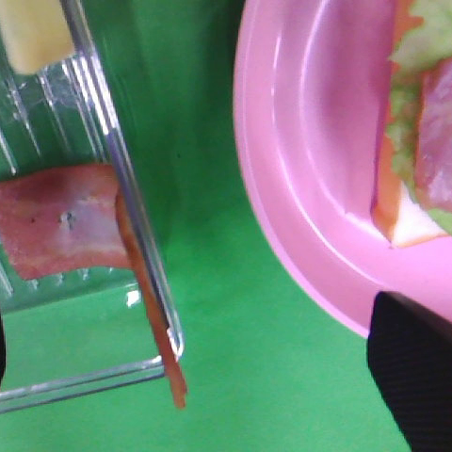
(1) If the gripper were to line up with the plate near (314, 70), would it shift left or right?
(A) left
(B) right
Solution: B
(2) Along the gripper's forward direction, how far do the fingertips have left to the plate near (314, 70)?
(A) 4.1 cm
(B) 6.2 cm
Solution: B
